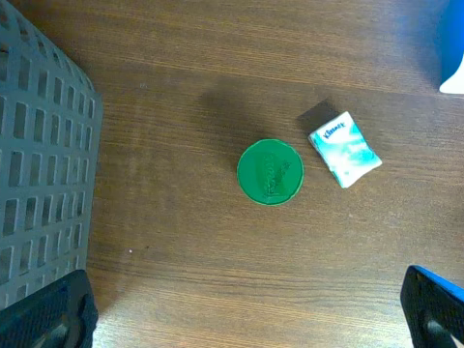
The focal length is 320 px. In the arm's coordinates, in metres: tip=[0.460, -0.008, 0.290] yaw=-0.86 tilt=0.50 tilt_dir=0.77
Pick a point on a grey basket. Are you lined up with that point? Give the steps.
Grey basket: at (21, 105)
Spot straight below the gripper: (255, 213)
Error right in the picture ≈ -0.181 m
Error up in the picture ≈ 0.092 m
Picture right, in the arm's axes = (cos(yaw), sin(yaw)) = (cos(-0.86), sin(-0.86)) = (0.652, -0.758)
Picture up, in the arm's axes = (-sin(yaw), cos(yaw)) = (0.758, 0.652)
Move = error right × picture right + error up × picture up = -0.181 × (0.652, -0.758) + 0.092 × (0.758, 0.652) = (-0.048, 0.197) m
Goal = tip + move = (0.460, -0.008) + (-0.048, 0.197) = (0.412, 0.189) m
Distance to move = √((-0.048)² + 0.197²) = 0.203 m
Lined up (within 0.02 m)? 0.203 ≥ 0.02, so no
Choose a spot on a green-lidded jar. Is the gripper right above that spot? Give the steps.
Green-lidded jar: at (271, 167)
Spot straight below the gripper: (255, 213)
Error right in the picture ≈ 0.015 m
Error up in the picture ≈ 0.051 m
Picture right, in the arm's axes = (cos(yaw), sin(yaw)) = (cos(-0.86), sin(-0.86)) = (0.652, -0.758)
Picture up, in the arm's axes = (-sin(yaw), cos(yaw)) = (0.758, 0.652)
Move = error right × picture right + error up × picture up = 0.015 × (0.652, -0.758) + 0.051 × (0.758, 0.652) = (0.048, 0.022) m
Goal = tip + move = (0.460, -0.008) + (0.048, 0.022) = (0.508, 0.014) m
Distance to move = √(0.048² + 0.022²) = 0.053 m
Lined up (within 0.02 m)? 0.053 ≥ 0.02, so no
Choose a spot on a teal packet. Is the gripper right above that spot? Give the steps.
Teal packet: at (337, 140)
Spot straight below the gripper: (255, 213)
Error right in the picture ≈ 0.093 m
Error up in the picture ≈ 0.087 m
Picture right, in the arm's axes = (cos(yaw), sin(yaw)) = (cos(-0.86), sin(-0.86)) = (0.652, -0.758)
Picture up, in the arm's axes = (-sin(yaw), cos(yaw)) = (0.758, 0.652)
Move = error right × picture right + error up × picture up = 0.093 × (0.652, -0.758) + 0.087 × (0.758, 0.652) = (0.127, -0.014) m
Goal = tip + move = (0.460, -0.008) + (0.127, -0.014) = (0.587, -0.022) m
Distance to move = √(0.127² + (-0.014)²) = 0.128 m
Lined up (within 0.02 m)? 0.128 ≥ 0.02, so no
